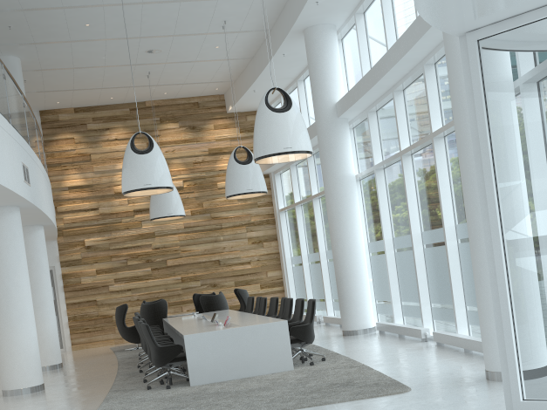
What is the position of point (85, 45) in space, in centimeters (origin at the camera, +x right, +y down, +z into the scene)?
(-397, -333, 1688)

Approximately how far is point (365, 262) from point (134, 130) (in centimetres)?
953

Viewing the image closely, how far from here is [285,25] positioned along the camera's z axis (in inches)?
633

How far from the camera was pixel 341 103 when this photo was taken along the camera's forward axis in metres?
15.1

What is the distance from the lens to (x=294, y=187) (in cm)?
2089

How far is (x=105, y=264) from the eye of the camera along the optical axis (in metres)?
21.8

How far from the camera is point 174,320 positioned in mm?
15521

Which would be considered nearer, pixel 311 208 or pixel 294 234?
pixel 311 208

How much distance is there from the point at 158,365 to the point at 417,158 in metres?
5.41

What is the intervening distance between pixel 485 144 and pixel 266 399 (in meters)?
4.18

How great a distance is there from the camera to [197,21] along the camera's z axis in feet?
53.2

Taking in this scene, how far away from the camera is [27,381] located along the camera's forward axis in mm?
12596

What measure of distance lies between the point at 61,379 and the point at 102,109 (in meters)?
9.94

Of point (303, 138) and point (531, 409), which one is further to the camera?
point (303, 138)

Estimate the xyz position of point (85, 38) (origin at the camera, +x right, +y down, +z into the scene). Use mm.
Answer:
(-3842, -3382, 16441)

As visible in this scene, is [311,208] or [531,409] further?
[311,208]

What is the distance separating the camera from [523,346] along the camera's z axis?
5906mm

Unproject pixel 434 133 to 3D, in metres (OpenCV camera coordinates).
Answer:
(2.38, -1.04, 11.48)

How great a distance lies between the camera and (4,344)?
12607 millimetres

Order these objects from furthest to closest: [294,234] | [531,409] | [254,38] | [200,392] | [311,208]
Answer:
[294,234] → [311,208] → [254,38] → [200,392] → [531,409]

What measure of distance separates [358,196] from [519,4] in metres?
10.7

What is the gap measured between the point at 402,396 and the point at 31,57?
12474 millimetres

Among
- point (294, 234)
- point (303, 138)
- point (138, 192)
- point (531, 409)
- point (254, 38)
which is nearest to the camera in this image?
point (531, 409)
